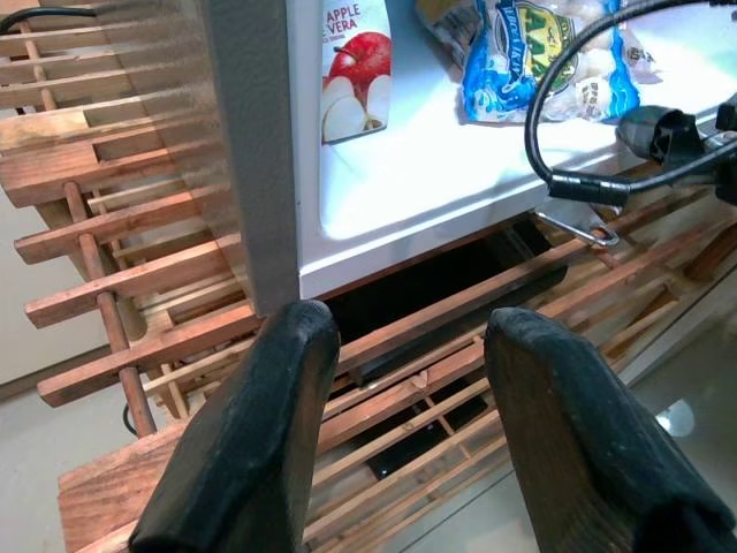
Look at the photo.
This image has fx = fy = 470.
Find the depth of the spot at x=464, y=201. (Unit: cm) About 25.0 centimeters
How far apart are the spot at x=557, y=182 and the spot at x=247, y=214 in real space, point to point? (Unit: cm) About 13.4 centimeters
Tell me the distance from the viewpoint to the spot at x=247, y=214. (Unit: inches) About 6.6 inches
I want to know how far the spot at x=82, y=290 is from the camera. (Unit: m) About 0.223 meters
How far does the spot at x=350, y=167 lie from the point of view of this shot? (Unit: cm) About 24.8 centimeters
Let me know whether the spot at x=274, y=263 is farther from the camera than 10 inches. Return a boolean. False
